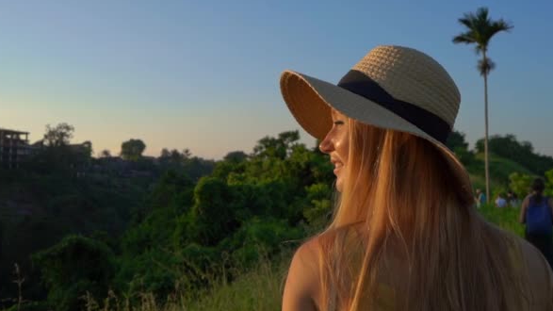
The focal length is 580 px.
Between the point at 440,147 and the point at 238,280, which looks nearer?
the point at 440,147

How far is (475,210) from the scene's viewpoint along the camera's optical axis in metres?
1.24

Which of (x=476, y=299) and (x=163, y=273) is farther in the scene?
(x=163, y=273)

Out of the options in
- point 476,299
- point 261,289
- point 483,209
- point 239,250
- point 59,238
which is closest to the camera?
point 476,299

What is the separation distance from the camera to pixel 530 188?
7.23 meters

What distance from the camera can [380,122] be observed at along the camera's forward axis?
1145mm

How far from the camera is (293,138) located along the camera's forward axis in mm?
23007

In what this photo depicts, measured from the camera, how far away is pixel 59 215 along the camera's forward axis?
46.1m

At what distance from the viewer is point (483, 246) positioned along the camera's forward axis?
3.85 ft

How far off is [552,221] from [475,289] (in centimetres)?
660

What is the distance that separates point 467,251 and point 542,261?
9.3 inches

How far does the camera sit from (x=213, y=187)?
1616cm

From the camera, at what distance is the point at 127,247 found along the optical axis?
2127 cm

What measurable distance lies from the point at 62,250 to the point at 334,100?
15840mm

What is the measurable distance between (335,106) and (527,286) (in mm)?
544

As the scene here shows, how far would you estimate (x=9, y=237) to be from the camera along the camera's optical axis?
38.8 meters

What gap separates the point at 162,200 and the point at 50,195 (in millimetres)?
37511

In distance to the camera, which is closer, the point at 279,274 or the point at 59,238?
the point at 279,274

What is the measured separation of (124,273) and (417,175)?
14.5 m

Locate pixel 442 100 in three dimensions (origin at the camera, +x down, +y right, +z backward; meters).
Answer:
(-0.12, 0.36, -1.27)

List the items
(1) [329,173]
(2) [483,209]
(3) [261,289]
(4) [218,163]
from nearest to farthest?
1. (3) [261,289]
2. (2) [483,209]
3. (1) [329,173]
4. (4) [218,163]

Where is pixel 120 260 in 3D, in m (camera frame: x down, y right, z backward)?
(3.37, -5.01, -18.43)

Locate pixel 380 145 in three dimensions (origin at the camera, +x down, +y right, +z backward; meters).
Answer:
(-0.02, 0.22, -1.22)
